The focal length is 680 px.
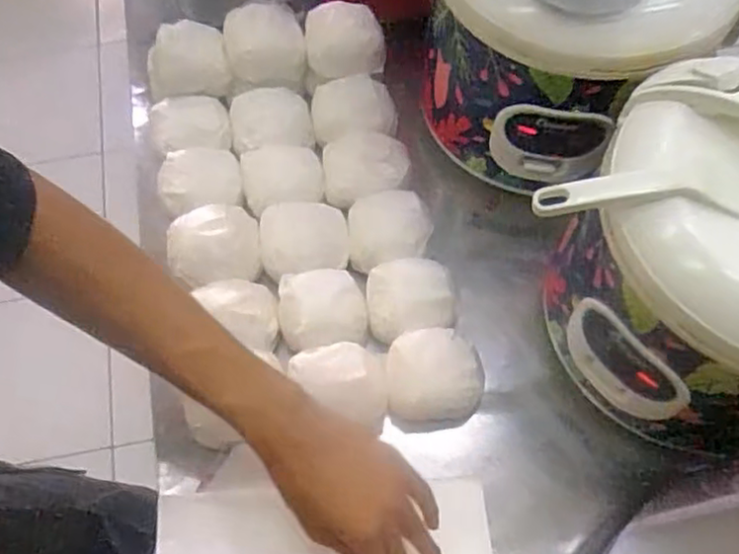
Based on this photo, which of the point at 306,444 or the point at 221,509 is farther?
the point at 221,509

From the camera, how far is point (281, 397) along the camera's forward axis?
0.433 m

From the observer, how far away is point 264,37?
682 mm

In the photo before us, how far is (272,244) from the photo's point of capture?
0.650 metres

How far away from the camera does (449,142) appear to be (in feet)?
2.224

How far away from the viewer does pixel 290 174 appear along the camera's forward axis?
68.1 cm

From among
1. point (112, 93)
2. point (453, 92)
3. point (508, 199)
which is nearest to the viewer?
point (453, 92)

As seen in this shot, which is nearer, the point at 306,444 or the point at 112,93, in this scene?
the point at 306,444

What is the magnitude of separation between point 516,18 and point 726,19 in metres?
0.155

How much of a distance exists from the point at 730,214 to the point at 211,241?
16.65 inches

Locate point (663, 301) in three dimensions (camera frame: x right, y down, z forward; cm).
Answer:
(19.1, 1.6, 45.1)

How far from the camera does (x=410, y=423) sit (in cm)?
59.7

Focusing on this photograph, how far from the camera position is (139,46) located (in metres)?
0.808

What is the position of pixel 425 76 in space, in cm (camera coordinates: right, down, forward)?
(5.4, -19.5, 66.6)

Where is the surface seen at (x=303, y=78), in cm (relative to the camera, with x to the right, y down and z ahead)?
(-6.9, -20.7, 71.0)

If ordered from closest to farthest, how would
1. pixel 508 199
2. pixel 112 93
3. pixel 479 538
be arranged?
1. pixel 479 538
2. pixel 508 199
3. pixel 112 93

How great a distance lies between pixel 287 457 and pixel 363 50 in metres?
0.444

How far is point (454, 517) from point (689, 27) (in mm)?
424

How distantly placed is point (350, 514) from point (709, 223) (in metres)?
0.293

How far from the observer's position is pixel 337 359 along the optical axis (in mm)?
583

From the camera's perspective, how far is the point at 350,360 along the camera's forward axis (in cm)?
58.1

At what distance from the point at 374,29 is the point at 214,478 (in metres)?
0.467
